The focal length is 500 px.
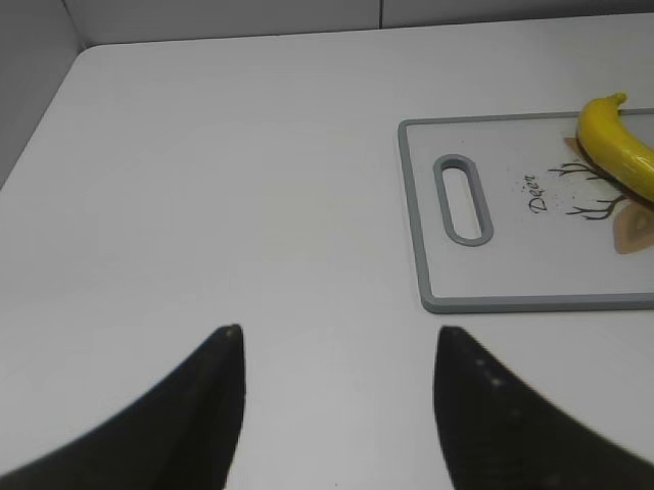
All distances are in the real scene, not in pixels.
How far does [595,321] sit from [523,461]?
34.9 cm

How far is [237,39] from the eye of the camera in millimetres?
670

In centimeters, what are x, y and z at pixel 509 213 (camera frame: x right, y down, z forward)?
(15.5, -1.4, 43.5)

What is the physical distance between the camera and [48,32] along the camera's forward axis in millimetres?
594

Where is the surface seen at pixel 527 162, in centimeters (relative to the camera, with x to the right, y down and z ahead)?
(18.7, -6.3, 47.5)

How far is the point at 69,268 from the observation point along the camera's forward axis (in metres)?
0.434

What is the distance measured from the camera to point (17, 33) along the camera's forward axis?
1.764 feet

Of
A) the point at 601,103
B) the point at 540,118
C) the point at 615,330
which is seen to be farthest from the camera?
the point at 540,118

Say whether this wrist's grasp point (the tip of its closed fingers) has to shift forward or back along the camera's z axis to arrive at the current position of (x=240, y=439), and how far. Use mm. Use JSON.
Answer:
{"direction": "forward", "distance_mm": 212}

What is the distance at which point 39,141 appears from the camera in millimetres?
553

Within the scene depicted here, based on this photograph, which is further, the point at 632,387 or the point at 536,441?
the point at 632,387

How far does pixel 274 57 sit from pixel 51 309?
394 mm

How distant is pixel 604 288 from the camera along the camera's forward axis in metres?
0.380

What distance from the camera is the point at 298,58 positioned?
630mm

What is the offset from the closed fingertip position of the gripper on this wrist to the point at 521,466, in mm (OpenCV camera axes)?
(24, 0, -50)

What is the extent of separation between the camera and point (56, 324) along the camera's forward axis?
398 millimetres

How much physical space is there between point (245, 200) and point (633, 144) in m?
0.344

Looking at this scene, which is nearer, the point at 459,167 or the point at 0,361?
the point at 0,361

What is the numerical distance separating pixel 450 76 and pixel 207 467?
1.850ft

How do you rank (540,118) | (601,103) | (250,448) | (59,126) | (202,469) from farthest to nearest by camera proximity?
(59,126) → (540,118) → (601,103) → (250,448) → (202,469)

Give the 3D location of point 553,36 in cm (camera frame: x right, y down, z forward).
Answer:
(27.6, -23.9, 62.4)

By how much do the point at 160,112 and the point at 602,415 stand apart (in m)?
0.510

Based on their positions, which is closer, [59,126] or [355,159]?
[355,159]

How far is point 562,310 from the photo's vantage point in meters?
0.380

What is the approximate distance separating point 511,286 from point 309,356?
16.4 centimetres

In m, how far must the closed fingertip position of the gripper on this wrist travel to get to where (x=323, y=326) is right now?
0.265

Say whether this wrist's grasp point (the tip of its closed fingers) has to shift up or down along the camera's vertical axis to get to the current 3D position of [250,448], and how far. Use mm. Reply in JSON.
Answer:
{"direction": "down", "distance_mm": 110}
